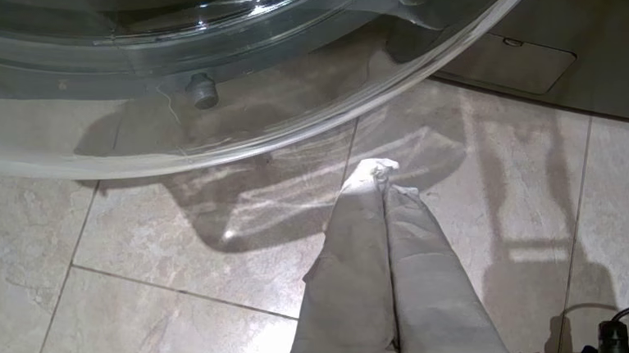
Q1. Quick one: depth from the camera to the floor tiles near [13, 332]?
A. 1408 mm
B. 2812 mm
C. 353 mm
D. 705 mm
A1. D

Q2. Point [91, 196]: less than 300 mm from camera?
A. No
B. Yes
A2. A

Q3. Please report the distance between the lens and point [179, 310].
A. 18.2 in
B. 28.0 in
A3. B

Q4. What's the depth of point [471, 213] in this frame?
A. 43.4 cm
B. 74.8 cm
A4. B

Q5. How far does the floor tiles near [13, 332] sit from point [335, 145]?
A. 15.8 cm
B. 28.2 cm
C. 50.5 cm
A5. C

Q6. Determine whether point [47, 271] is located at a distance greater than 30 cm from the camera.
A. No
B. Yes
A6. B

